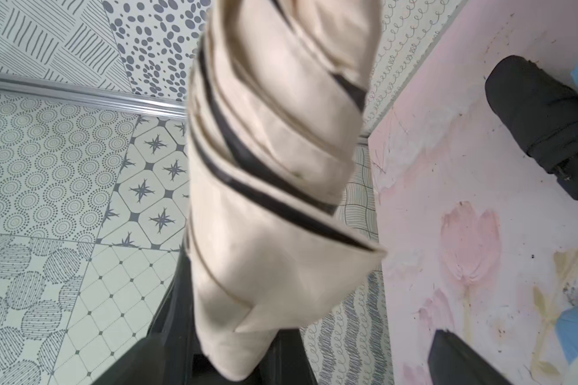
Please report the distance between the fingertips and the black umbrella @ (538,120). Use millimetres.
322
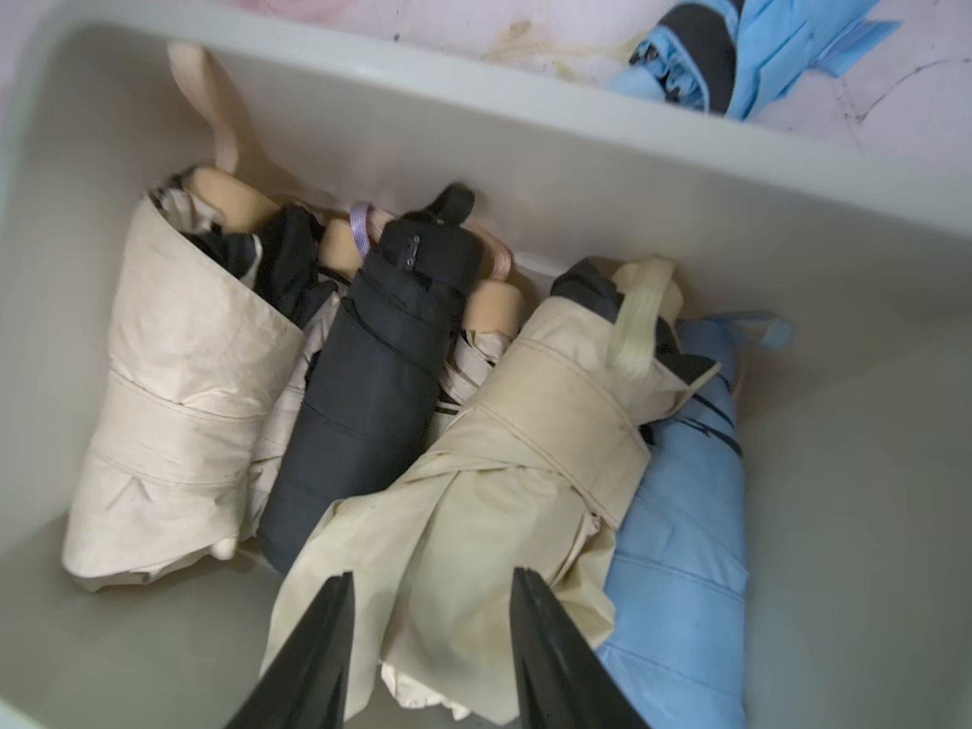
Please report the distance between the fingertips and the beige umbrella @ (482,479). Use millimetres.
39
